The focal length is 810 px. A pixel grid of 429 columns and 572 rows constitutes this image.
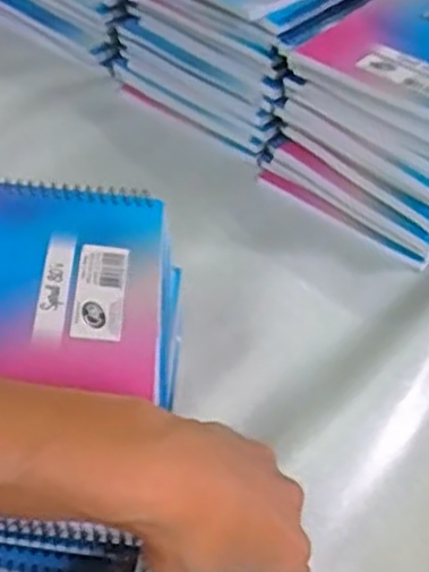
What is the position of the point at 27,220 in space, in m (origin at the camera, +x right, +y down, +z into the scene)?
(-0.097, -0.034, 0.419)

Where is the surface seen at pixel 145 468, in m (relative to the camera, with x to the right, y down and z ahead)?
(-0.024, 0.063, 0.277)

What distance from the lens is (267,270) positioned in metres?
0.600

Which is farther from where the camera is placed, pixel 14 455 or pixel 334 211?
pixel 334 211

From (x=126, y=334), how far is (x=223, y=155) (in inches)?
13.48

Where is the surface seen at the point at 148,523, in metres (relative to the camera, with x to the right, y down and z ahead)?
(-0.023, 0.083, 0.279)

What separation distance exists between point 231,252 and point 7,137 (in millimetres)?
223

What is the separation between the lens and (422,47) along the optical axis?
2.050 ft

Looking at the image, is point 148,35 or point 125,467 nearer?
point 125,467

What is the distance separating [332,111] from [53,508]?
1.422 feet

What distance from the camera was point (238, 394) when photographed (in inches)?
19.97

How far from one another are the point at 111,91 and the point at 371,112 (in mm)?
254

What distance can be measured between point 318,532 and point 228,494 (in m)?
0.159

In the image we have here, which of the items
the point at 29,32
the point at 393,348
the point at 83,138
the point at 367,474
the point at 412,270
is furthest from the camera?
the point at 29,32

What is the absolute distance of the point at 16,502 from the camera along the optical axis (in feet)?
0.855

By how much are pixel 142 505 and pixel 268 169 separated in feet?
1.436

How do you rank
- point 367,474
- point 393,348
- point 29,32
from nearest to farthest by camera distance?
1. point 367,474
2. point 393,348
3. point 29,32

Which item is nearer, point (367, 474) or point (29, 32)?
point (367, 474)

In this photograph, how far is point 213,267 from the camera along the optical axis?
585mm

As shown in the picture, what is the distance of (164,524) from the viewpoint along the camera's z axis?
282 millimetres

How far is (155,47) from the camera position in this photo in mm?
713

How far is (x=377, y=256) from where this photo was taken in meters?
0.619

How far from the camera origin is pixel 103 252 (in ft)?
1.357
